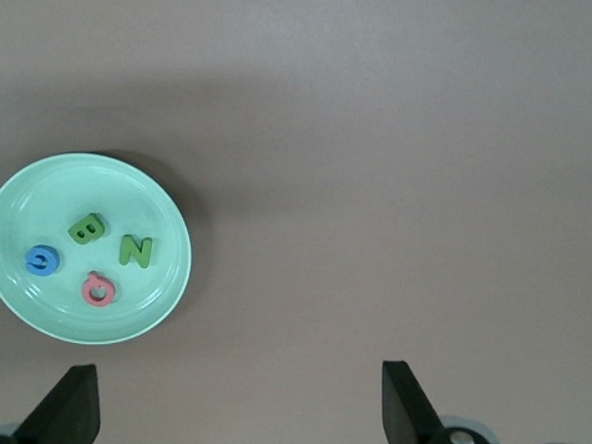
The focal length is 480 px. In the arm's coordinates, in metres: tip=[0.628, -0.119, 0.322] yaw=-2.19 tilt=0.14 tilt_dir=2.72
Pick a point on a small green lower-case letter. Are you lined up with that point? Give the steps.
Small green lower-case letter: at (128, 248)
Spot straight below the gripper: (248, 172)
Gap right in the image: about -0.121 m
Gap up in the image: about -0.071 m
Image right, in the arm's axes = (cos(yaw), sin(yaw)) = (cos(-2.19), sin(-2.19)) = (-0.580, -0.814)
Image up, in the arm's axes = (-sin(yaw), cos(yaw)) = (0.814, -0.580)
Move = gap right * image right + gap up * image up = -0.121 * (-0.580, -0.814) + (-0.071) * (0.814, -0.580) = (0.012, 0.140) m
Goal = tip + move = (0.628, -0.119) + (0.012, 0.140) = (0.640, 0.021) m
Distance to move = sqrt(0.012^2 + 0.140^2) = 0.141 m
Lined up (within 0.02 m)? 0.141 >= 0.02, so no
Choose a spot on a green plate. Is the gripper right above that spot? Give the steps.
Green plate: at (65, 187)
Spot straight below the gripper: (248, 172)
Gap right in the image: about -0.178 m
Gap up in the image: about -0.009 m
Image right, in the arm's axes = (cos(yaw), sin(yaw)) = (cos(-2.19), sin(-2.19)) = (-0.580, -0.814)
Image up, in the arm's axes = (-sin(yaw), cos(yaw)) = (0.814, -0.580)
Move = gap right * image right + gap up * image up = -0.178 * (-0.580, -0.814) + (-0.009) * (0.814, -0.580) = (0.096, 0.150) m
Goal = tip + move = (0.628, -0.119) + (0.096, 0.150) = (0.724, 0.031) m
Distance to move = sqrt(0.096^2 + 0.150^2) = 0.178 m
Lined up (within 0.02 m)? 0.178 >= 0.02, so no
